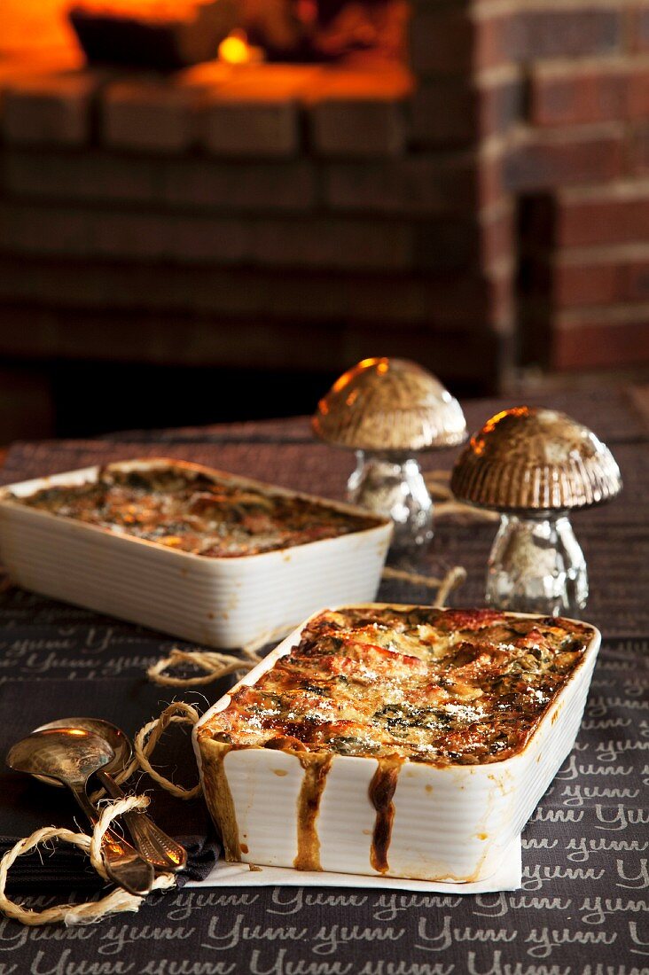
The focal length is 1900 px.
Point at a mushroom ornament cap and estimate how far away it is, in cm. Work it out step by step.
Position in the image: (535, 464)
Endpoints: (457, 464), (617, 465)
Size in the image = sqrt((617 - 457)^2 + (465 - 464)^2) = 160 px
Physical size ≈ 8.7 cm
Distance from the camera = focal length * physical size / size in the image = 1900 * 8.7 / 160 = 103.3 cm
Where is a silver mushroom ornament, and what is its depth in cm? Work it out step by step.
Position in the image: (535, 504)
Endpoints: (531, 407), (541, 612)
Size in the image = sqrt((541 - 531)^2 + (612 - 407)^2) = 205 px
Physical size ≈ 11.3 cm
Distance from the camera = focal length * physical size / size in the image = 1900 * 11.3 / 205 = 104.7 cm
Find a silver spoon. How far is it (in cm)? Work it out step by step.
Position in the image: (75, 773)
Endpoints: (44, 730), (147, 893)
Size in the image = sqrt((147 - 44)^2 + (893 - 730)^2) = 193 px
Physical size ≈ 9.2 cm
Distance from the camera = focal length * physical size / size in the image = 1900 * 9.2 / 193 = 90.6 cm
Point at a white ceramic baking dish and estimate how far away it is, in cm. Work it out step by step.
Position in the image: (423, 797)
Endpoints: (212, 811), (551, 779)
Size in the image = sqrt((551 - 212)^2 + (811 - 779)^2) = 341 px
Physical size ≈ 15.1 cm
Distance from the camera = focal length * physical size / size in the image = 1900 * 15.1 / 341 = 84.1 cm
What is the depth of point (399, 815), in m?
0.834
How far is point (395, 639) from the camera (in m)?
0.956
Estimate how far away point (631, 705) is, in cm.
101.3
